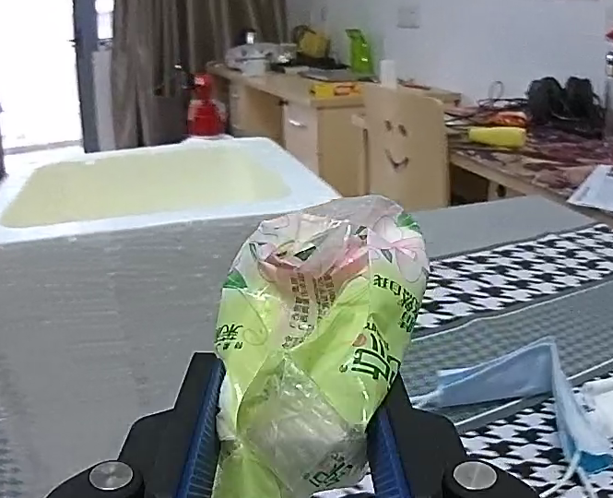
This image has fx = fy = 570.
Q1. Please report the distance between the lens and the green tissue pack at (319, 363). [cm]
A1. 9.8 centimetres

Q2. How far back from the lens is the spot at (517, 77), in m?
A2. 1.636 metres

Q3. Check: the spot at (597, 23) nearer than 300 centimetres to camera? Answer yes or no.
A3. Yes

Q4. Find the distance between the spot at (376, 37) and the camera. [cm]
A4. 245.5 centimetres

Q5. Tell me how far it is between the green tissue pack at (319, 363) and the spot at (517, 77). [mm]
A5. 1763 millimetres

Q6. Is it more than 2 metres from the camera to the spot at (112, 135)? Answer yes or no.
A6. Yes

